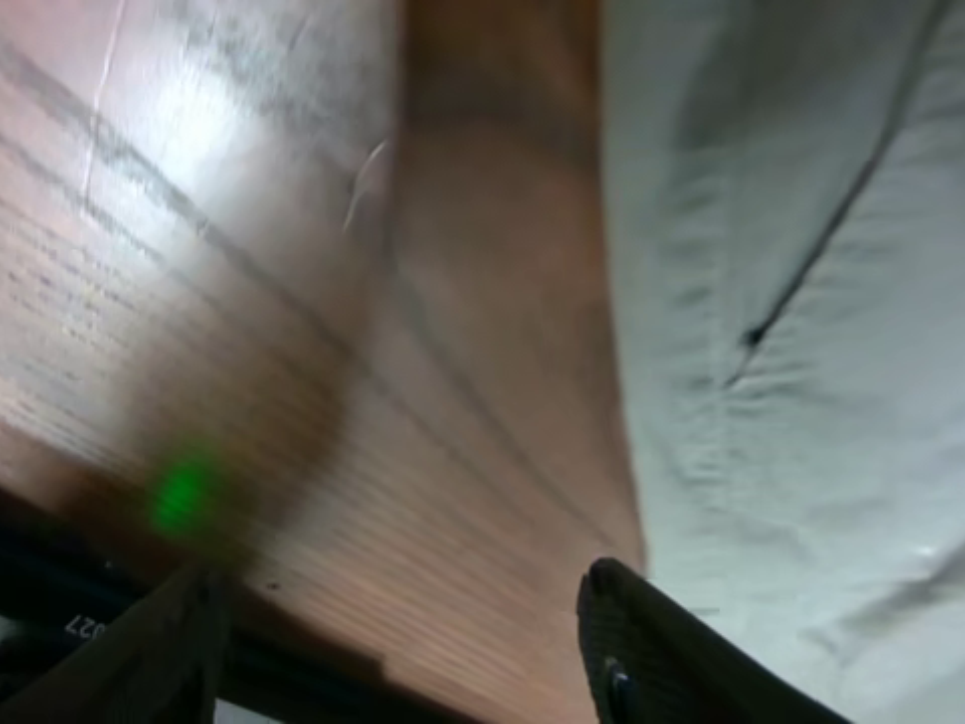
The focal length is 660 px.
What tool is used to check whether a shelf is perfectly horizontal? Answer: A spirit level.
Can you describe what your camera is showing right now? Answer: I'm looking closely at a shiny brown wood-grain surface, with a pale, wrinkled piece of fabric along the right side. Dark gripper fingers show at the bottom edge, and there is a green glow at the lower left. The picture is rather blurry.
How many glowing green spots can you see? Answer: I can see one glowing green spot.
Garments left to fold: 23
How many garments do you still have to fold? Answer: I still have 23 garments to fold.
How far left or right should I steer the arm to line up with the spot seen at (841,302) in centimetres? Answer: right: 10.4 cm
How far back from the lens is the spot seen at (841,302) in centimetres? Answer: 15.3 cm
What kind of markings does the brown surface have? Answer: It has dark wood-grain streaks running diagonally, along with a few pale scratch-like lines.
